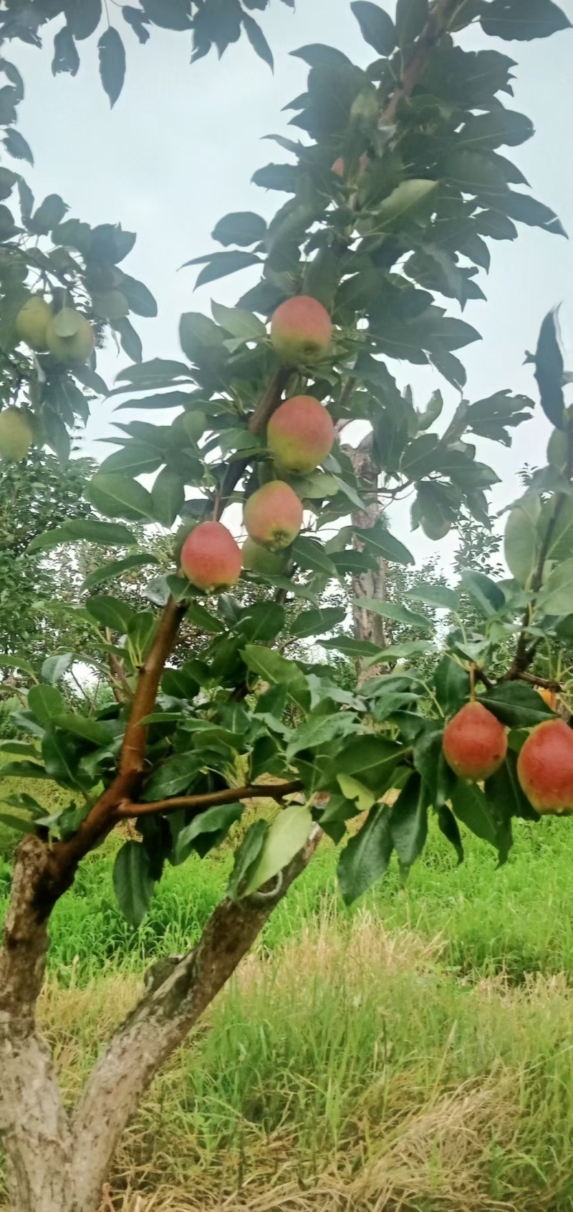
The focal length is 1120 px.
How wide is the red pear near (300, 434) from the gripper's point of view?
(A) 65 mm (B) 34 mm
A
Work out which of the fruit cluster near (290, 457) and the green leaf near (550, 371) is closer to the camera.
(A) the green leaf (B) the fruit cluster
A
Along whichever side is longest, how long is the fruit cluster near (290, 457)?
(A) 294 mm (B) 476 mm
A
